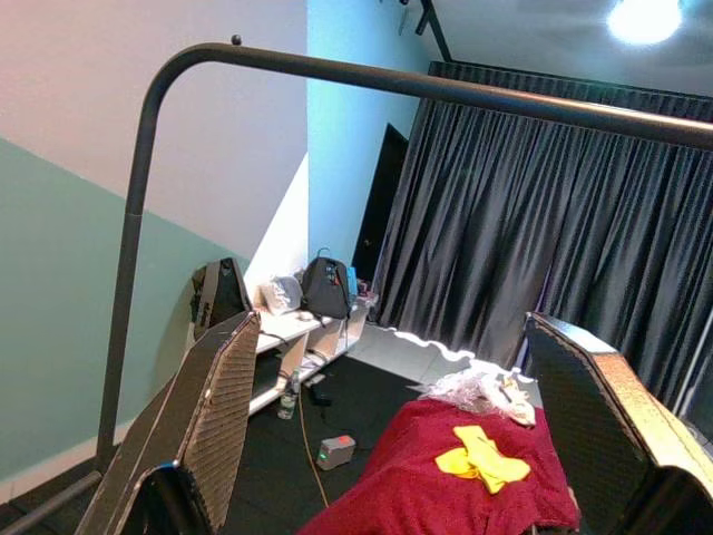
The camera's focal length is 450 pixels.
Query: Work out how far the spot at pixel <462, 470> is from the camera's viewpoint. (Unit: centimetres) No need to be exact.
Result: approx. 127 centimetres
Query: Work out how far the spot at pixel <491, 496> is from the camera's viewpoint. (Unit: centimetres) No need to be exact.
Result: approx. 120 centimetres
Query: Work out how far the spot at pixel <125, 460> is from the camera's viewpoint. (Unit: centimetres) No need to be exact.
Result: approx. 7 centimetres
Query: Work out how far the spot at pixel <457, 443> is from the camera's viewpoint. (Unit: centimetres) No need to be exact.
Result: approx. 137 centimetres
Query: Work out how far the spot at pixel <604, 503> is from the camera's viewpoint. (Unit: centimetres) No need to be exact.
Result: approx. 8 centimetres
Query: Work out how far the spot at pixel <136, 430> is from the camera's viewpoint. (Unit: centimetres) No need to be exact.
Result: approx. 8 centimetres
